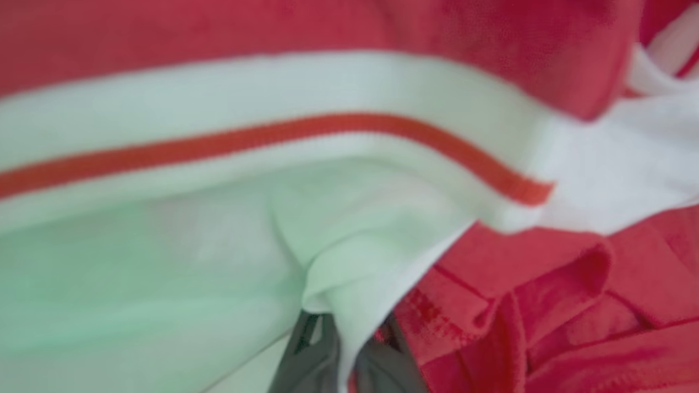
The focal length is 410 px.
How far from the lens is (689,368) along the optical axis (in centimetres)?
9.6

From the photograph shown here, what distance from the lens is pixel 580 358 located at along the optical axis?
9.7cm

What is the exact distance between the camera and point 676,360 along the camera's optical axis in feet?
0.316

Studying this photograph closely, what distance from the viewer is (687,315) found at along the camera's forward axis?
0.354ft

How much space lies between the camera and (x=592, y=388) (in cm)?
9.0

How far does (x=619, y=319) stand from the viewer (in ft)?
0.336

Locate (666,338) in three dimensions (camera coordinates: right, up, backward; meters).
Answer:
(0.081, -0.036, -0.101)

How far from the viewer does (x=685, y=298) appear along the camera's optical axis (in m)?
0.109

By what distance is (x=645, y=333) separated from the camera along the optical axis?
10.2 cm

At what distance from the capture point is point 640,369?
94 millimetres
